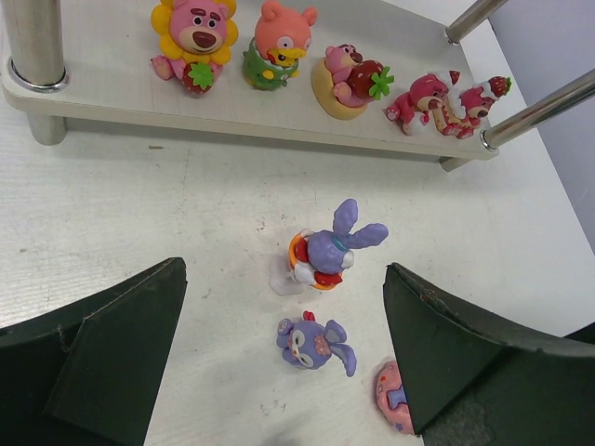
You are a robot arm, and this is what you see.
If I tell you to grab whichever is farther right in the image, which do you take, the lilac bunny at [329, 246] or the shelf leg at [35, 67]? Format: JSON
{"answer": "the lilac bunny"}
Is the lilac bunny at [329, 246]'s pixel column index in the image lower than the shelf leg at [35, 67]'s? Format: JSON
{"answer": "no"}
